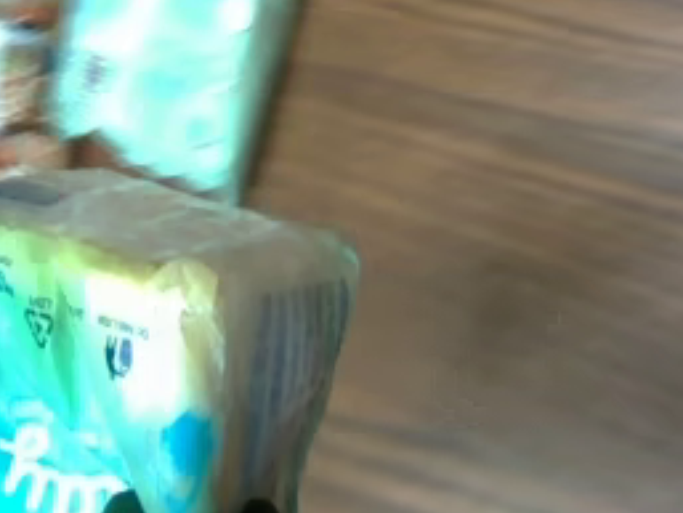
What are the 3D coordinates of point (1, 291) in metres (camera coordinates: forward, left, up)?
(0.089, 0.037, -0.004)

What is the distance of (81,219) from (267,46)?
0.159 metres

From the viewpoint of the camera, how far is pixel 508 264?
0.232m

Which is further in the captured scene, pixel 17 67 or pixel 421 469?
pixel 17 67

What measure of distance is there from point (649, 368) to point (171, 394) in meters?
0.166

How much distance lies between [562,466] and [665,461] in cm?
2.5

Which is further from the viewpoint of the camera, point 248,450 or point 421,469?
point 421,469

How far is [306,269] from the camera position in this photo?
0.314ft

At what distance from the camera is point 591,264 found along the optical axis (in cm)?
22.2

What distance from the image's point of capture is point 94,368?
0.084 metres

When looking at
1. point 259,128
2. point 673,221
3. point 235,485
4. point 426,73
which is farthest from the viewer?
point 259,128

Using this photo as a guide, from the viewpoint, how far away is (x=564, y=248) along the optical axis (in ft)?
0.738

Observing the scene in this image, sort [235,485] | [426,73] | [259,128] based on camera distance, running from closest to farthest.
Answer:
[235,485] → [426,73] → [259,128]

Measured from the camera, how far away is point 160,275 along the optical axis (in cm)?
8.0

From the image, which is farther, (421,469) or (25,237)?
(421,469)

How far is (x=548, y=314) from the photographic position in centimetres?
22.9

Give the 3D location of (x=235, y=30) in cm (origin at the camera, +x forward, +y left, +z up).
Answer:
(23.6, 3.0, 6.3)

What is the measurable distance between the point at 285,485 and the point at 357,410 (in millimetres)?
162

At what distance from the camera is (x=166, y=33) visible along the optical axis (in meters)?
0.249

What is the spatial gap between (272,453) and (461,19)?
0.165 metres

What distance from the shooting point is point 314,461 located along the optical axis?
26.8 centimetres

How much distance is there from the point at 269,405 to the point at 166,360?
1.6 centimetres

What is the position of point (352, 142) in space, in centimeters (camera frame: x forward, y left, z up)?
(24.9, -0.2, 3.3)
